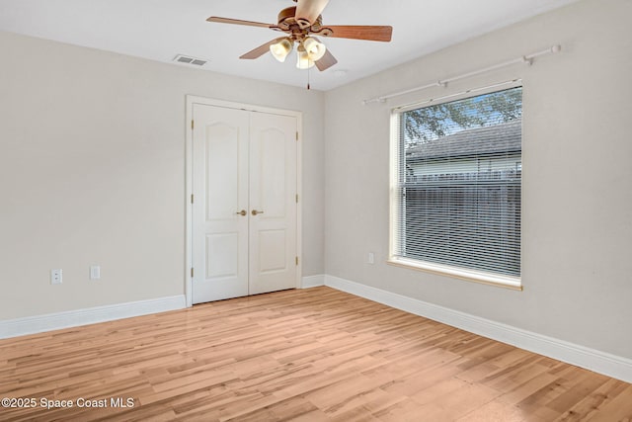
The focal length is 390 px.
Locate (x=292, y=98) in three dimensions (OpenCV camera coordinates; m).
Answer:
(-0.29, -1.41, 4.89)

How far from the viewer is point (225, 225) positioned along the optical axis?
4.42 metres

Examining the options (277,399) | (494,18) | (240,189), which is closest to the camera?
(277,399)

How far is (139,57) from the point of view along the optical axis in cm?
383

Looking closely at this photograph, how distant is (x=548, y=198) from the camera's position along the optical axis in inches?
113

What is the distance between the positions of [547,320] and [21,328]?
166 inches

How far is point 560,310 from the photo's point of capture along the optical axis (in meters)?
2.82

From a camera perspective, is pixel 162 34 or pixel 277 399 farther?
pixel 162 34

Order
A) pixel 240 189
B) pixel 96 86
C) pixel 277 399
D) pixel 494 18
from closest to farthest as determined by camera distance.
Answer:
pixel 277 399 < pixel 494 18 < pixel 96 86 < pixel 240 189

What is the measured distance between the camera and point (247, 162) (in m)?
4.55

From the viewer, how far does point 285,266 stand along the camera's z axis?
4.89 metres

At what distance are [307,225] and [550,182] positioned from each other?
2.88 metres

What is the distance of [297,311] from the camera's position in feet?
13.1

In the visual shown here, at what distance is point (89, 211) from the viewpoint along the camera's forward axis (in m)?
3.61

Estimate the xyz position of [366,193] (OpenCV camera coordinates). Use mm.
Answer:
(587, -205, 4512)

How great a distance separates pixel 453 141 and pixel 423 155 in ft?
1.24

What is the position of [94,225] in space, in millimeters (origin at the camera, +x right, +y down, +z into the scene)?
(-2062, 138, 3635)

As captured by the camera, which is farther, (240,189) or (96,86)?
(240,189)

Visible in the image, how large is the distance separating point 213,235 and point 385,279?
196 cm

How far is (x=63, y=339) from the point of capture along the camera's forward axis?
321 cm

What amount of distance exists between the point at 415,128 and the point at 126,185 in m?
2.92

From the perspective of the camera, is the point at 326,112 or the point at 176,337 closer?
the point at 176,337

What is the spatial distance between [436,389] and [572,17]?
8.81ft
